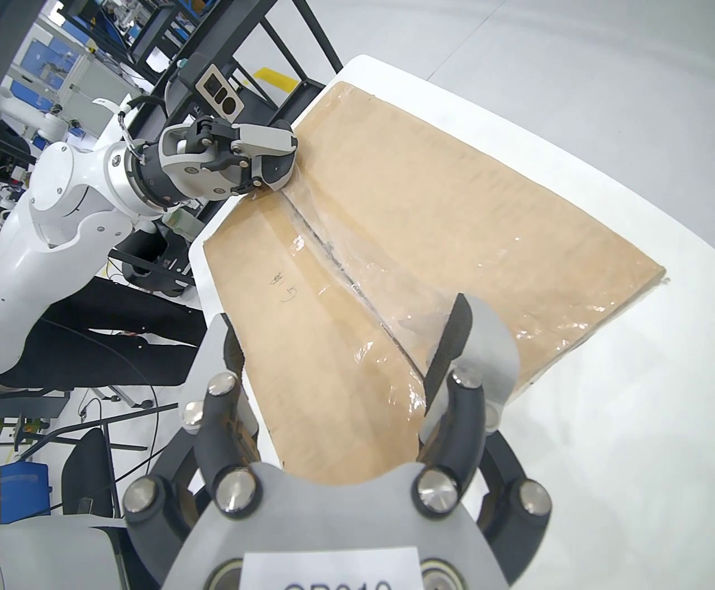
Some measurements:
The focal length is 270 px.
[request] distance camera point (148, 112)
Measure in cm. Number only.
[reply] 71.6
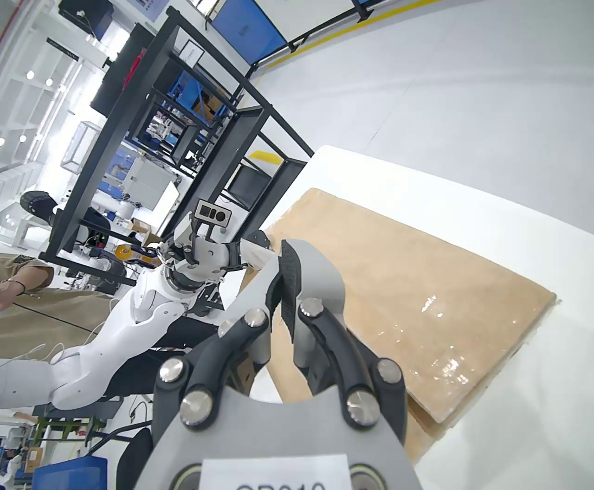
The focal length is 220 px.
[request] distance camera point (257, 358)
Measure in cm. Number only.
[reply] 8.2
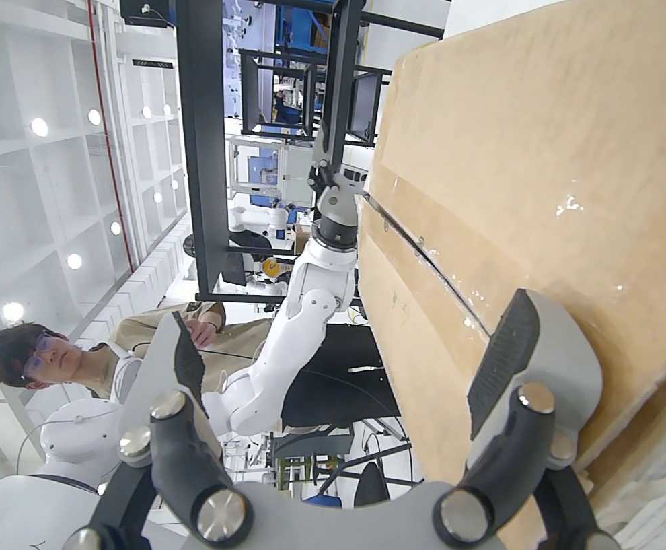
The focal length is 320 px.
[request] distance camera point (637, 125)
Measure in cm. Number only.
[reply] 7.3
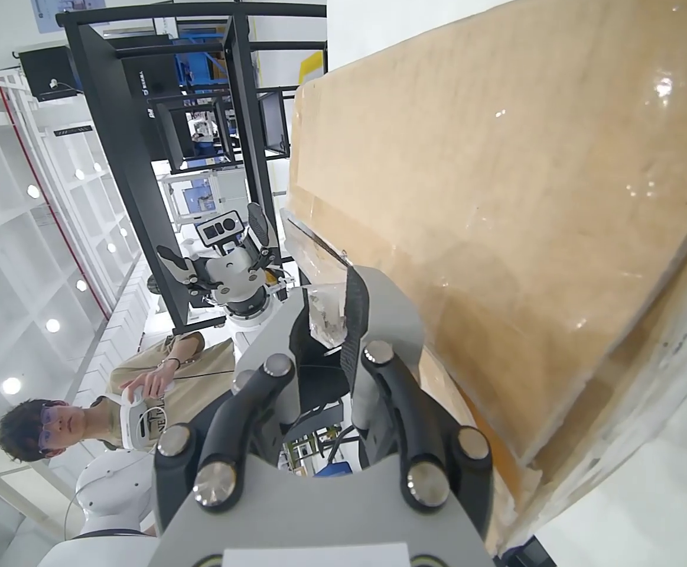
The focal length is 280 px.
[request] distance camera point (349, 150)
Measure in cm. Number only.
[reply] 18.0
